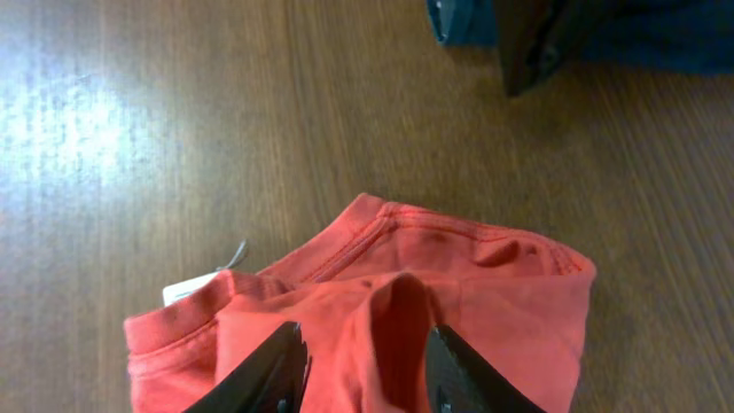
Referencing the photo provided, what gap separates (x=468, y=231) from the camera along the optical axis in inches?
7.00

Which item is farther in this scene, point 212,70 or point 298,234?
point 212,70

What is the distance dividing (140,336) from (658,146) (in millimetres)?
266

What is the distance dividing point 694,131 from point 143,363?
0.957ft

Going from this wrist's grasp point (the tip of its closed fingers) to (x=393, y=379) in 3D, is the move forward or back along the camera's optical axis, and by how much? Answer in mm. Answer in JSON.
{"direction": "forward", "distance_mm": 24}

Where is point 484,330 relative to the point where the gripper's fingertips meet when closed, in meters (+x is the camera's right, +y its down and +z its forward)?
(0.042, 0.009, 0.033)

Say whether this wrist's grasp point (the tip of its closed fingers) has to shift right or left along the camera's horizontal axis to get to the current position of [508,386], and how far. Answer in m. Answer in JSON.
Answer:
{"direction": "right", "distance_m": 0.025}

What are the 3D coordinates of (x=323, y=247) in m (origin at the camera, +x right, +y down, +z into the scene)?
(-0.019, 0.020, 0.179)

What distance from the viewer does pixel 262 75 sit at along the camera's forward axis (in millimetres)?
213

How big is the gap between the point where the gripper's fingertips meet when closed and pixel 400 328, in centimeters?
3.1

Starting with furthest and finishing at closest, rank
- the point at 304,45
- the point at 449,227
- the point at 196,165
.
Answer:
the point at 304,45
the point at 196,165
the point at 449,227

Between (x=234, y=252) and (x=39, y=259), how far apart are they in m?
0.096

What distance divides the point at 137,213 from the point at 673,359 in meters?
0.267

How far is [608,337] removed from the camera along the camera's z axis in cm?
17.2

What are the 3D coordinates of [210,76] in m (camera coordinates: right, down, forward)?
(-0.088, -0.074, 0.213)

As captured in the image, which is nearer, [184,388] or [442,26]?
[184,388]

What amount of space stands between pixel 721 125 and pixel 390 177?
186 mm

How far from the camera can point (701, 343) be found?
0.171 metres

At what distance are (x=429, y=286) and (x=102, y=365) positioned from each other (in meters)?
0.154

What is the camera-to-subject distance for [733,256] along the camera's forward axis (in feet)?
0.598

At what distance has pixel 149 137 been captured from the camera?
201 mm

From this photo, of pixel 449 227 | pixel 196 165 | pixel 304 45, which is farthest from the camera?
pixel 304 45

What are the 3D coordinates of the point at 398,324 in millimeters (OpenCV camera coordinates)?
(12, 39, 123)

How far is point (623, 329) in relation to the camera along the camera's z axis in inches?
6.79

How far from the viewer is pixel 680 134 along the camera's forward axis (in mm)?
202

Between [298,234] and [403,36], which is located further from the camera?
[403,36]

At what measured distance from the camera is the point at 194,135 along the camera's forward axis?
0.661 feet
